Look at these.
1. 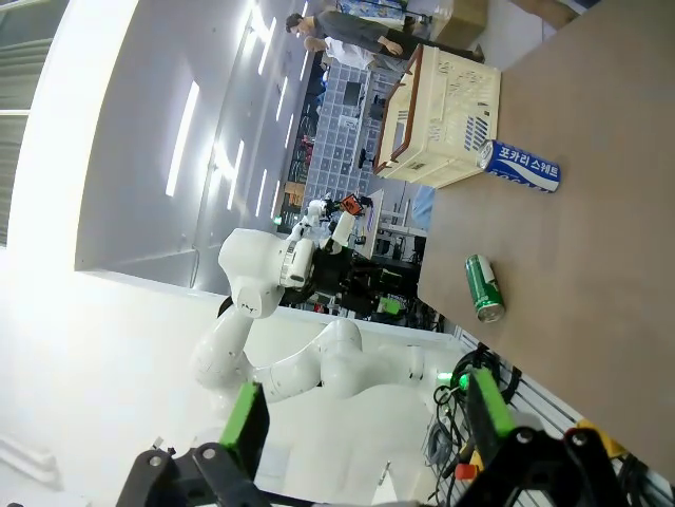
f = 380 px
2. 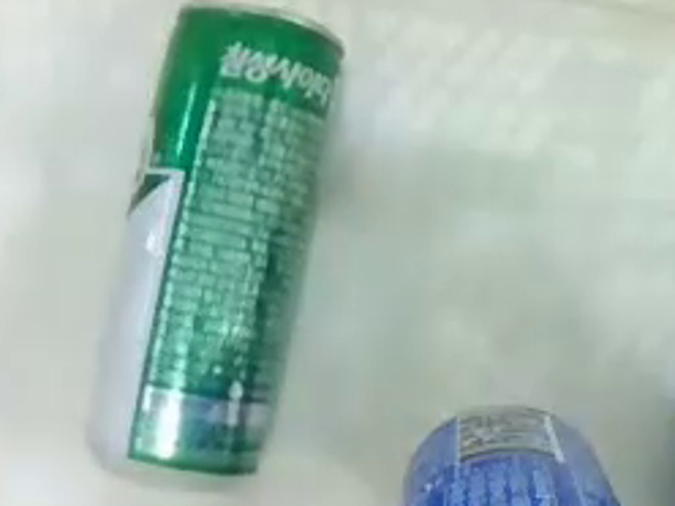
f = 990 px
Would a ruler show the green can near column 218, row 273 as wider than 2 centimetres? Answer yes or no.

Yes.

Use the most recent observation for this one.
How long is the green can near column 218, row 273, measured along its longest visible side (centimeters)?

About 12.6 centimetres, I think.

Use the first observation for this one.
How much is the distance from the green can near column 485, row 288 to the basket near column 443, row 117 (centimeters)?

Just about 36.0 centimetres.

